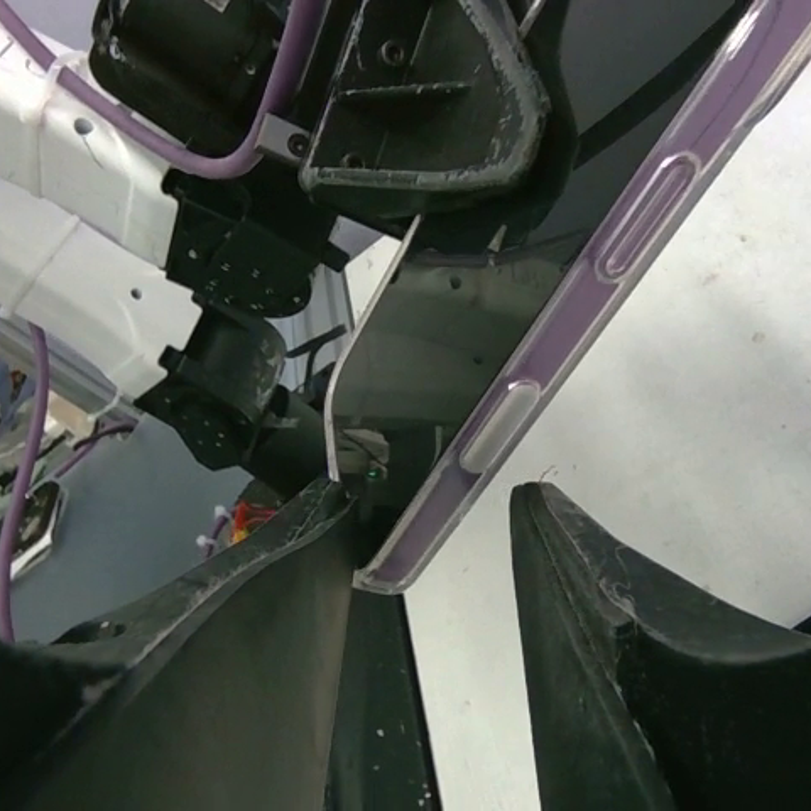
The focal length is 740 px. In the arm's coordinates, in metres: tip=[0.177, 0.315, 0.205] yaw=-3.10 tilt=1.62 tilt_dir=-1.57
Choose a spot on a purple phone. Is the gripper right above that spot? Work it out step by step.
Purple phone: at (663, 71)
Where the gripper would land: (747, 761)
Gap right in the image ≈ 0.072 m, after correcting for the viewing angle (in raw pixels, the point is left of the landing spot)
Gap up in the image ≈ 0.018 m
Image right, in the arm's axes = (cos(yaw), sin(yaw)) = (cos(-3.10), sin(-3.10)) = (-0.999, -0.042)
Image up, in the arm's axes = (-sin(yaw), cos(yaw)) = (0.042, -0.999)
Move = gap right × image right + gap up × image up = 0.072 × (-0.999, -0.042) + 0.018 × (0.042, -0.999) = (-0.071, -0.021) m
Target = tip + move = (0.177, 0.315) + (-0.071, -0.021) = (0.106, 0.294) m
Distance to move = √((-0.071)² + (-0.021)²) = 0.074 m
Lined up (within 0.02 m)? 0.074 ≥ 0.02, so no
